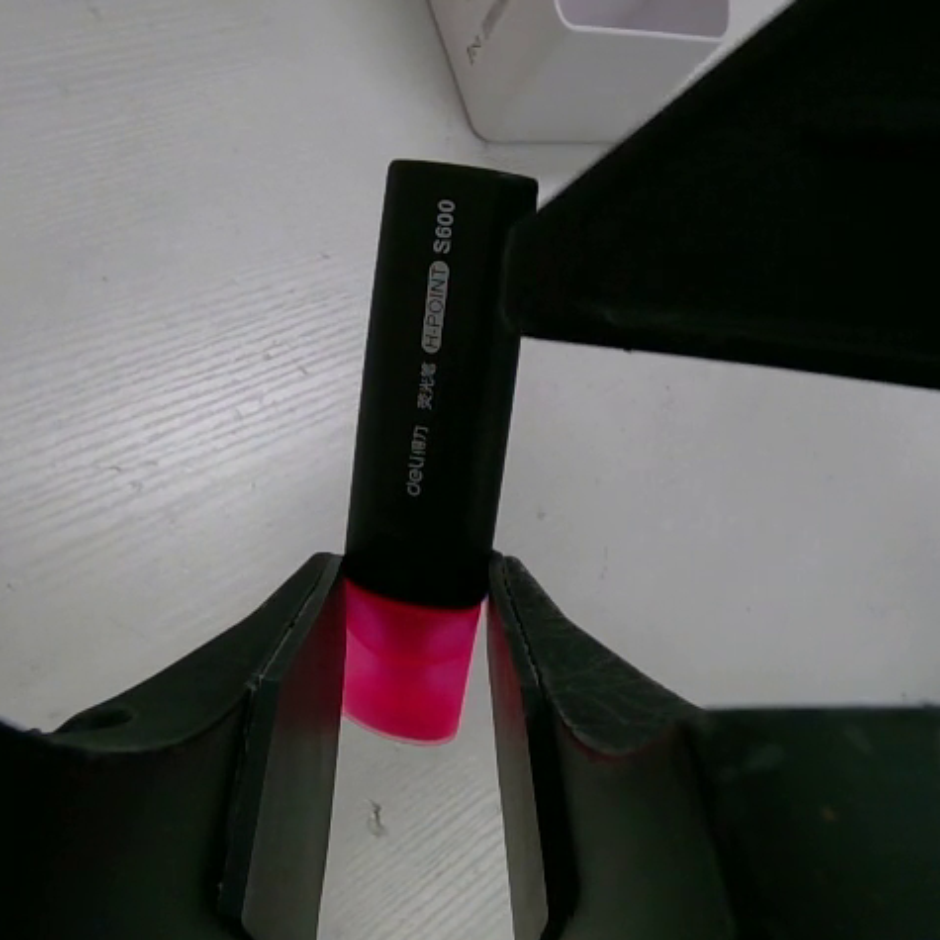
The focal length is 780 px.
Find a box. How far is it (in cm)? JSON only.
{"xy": [549, 70], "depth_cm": 30.9}
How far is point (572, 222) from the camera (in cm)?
8.5
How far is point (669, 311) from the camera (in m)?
0.08
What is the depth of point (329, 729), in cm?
11.5
